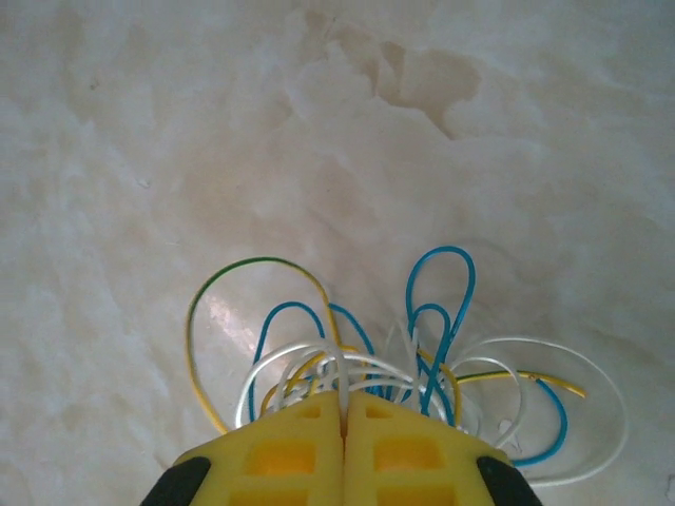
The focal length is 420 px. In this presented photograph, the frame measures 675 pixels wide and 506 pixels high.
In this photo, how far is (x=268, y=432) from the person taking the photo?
0.235ft

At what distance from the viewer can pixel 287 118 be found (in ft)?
0.550

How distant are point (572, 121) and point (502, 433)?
10.9 cm

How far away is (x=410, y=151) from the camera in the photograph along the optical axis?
0.154 m

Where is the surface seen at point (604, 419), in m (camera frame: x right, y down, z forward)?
(0.087, 0.053, 0.134)

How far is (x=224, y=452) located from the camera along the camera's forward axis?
0.214 feet

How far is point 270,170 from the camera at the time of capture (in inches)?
6.66

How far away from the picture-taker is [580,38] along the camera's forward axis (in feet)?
0.455

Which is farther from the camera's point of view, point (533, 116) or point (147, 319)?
point (147, 319)

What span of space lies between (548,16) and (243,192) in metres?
0.129

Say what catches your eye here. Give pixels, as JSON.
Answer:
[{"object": "cables", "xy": [422, 347]}]

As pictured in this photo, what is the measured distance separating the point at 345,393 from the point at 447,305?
74mm

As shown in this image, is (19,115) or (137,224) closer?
(137,224)

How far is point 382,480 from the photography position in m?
0.058

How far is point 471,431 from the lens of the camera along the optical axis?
14.5 cm

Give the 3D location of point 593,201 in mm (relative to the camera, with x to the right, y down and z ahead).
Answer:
(85, -18, 136)

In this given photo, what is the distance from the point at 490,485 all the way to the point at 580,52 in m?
0.143

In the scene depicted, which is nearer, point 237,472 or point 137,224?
point 237,472
